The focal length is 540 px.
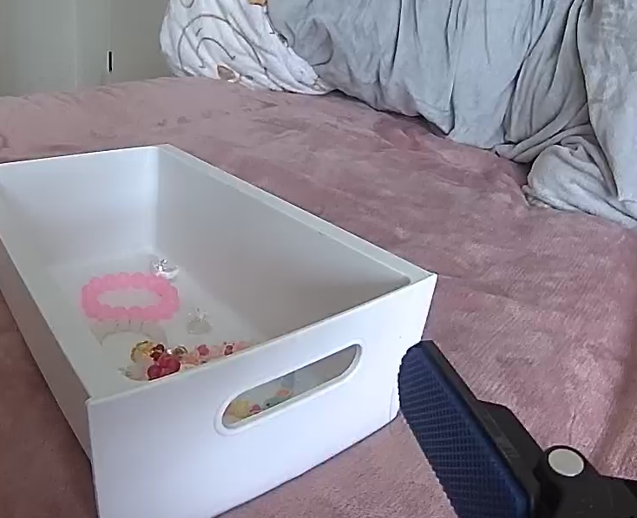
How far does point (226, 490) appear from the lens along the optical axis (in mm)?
231

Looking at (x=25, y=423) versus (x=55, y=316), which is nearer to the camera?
(x=55, y=316)

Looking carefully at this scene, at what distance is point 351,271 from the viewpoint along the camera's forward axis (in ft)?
0.997

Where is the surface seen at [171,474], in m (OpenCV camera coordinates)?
(-0.055, 0.089, 0.200)

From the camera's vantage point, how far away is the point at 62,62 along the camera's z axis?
91.74 inches

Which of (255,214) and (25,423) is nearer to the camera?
(25,423)

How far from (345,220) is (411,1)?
1.563 ft

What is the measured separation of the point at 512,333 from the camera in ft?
1.255

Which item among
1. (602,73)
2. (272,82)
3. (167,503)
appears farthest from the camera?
(272,82)

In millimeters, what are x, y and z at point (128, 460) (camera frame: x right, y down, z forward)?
(-67, 77, 181)

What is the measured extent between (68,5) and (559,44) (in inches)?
93.39

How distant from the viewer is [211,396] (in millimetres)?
195

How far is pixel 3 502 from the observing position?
208 millimetres

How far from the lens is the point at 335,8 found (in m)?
0.847

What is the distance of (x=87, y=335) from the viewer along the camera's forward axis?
19.0 centimetres

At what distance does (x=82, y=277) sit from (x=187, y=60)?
27.73 inches

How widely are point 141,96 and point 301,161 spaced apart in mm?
304

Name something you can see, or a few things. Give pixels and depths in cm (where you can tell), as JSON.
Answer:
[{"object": "pink bedspread", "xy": [533, 399], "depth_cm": 32.0}, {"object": "pink bead bracelet", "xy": [128, 297]}, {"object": "white bin", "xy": [238, 477], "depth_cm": 23.2}]
